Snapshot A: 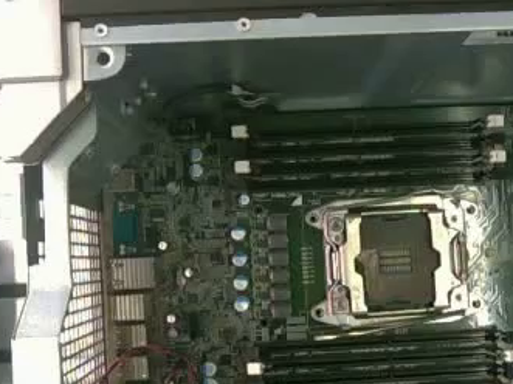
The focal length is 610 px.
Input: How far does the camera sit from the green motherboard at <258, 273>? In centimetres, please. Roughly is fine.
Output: 36
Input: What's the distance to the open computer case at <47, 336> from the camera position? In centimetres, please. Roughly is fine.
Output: 21
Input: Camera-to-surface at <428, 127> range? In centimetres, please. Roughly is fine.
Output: 36
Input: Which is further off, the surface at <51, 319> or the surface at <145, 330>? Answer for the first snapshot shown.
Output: surface at <145, 330>
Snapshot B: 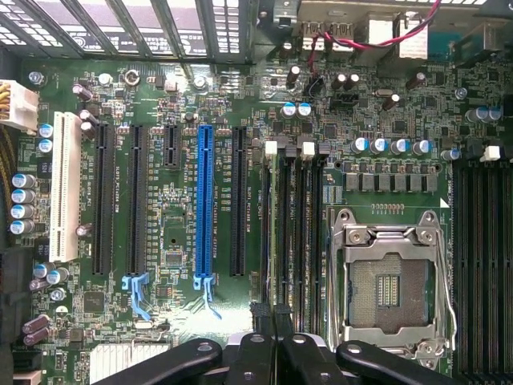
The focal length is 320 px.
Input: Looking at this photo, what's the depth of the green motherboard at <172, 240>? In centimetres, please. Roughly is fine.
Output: 20
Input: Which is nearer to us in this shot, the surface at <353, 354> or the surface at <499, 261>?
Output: surface at <353, 354>
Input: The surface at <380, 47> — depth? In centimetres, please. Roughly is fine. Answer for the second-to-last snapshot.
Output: 24
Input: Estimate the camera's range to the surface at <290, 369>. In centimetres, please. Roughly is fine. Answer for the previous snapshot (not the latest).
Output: 35
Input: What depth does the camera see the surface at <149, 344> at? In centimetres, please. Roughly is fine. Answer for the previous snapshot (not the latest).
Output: 35
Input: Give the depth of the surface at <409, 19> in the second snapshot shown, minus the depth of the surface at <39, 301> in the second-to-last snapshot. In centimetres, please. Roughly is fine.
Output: -4
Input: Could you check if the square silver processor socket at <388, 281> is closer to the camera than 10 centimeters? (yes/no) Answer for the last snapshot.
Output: no
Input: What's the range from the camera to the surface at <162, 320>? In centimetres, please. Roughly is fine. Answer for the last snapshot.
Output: 20
